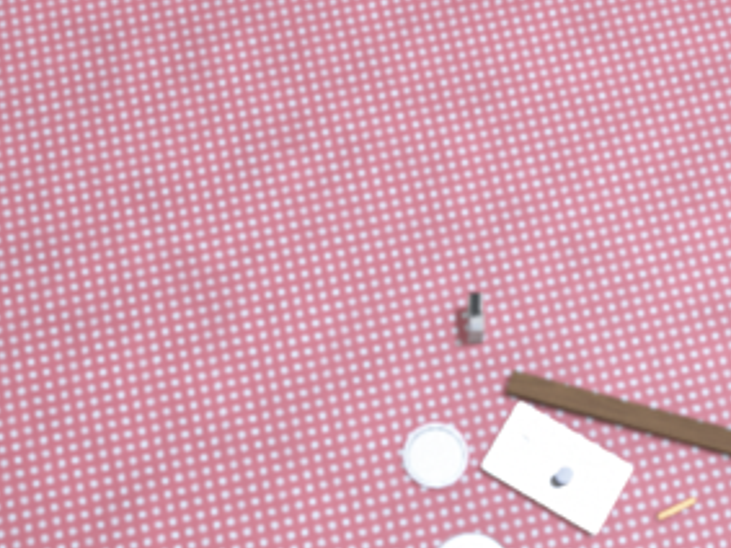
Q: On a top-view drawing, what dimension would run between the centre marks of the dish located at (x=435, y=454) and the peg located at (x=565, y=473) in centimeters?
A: 12.5
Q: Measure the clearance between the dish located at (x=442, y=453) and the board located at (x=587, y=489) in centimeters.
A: 1.6
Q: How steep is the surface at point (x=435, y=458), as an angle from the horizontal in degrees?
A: 0
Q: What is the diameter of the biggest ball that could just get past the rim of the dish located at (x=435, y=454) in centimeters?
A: 5.6
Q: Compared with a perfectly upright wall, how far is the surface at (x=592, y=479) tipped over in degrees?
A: 90
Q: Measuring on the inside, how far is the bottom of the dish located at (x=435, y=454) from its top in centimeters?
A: 0.8
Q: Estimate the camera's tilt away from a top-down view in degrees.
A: 18
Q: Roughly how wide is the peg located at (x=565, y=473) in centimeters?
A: 1.9
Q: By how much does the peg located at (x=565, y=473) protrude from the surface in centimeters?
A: 2.8
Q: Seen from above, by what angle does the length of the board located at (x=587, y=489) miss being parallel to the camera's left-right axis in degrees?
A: 32
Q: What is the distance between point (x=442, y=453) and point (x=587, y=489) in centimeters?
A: 14.5
